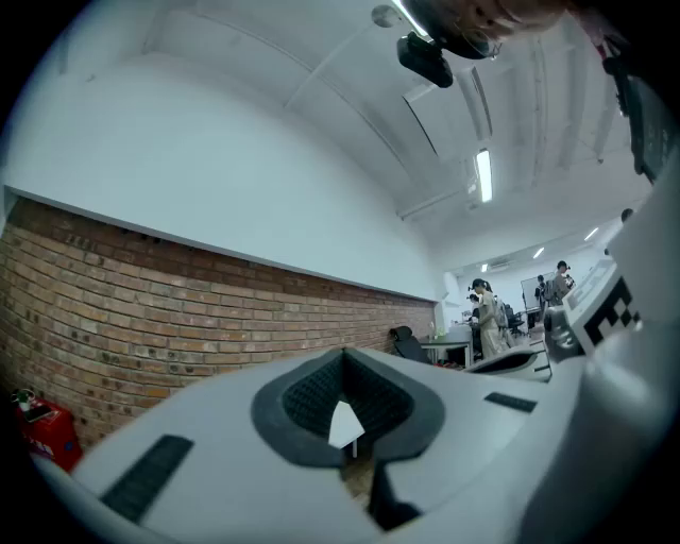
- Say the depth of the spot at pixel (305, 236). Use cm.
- 101.0 cm
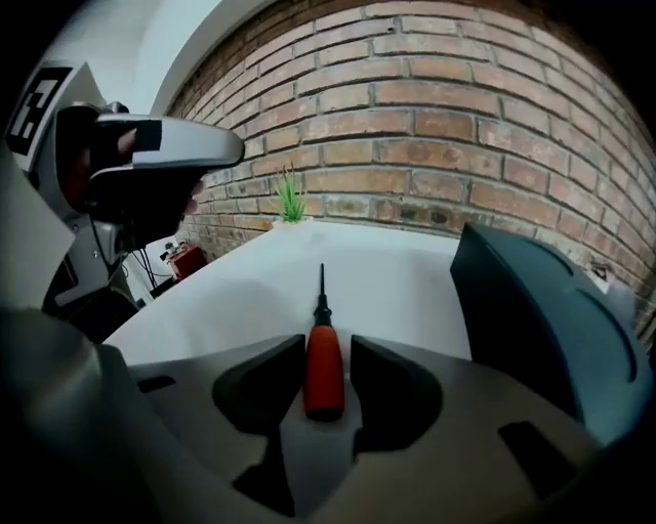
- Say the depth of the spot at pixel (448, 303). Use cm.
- 13.4 cm
